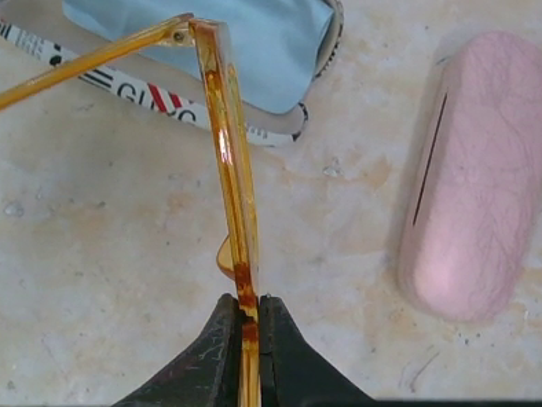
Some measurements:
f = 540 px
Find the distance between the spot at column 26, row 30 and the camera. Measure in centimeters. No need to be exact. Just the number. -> 25
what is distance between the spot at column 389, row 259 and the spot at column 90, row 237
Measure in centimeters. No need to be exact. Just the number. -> 16
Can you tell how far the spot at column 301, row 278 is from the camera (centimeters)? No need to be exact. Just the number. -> 29
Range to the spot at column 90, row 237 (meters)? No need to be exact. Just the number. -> 0.28
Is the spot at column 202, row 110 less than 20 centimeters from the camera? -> no
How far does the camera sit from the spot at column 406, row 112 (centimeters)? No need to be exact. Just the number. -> 31
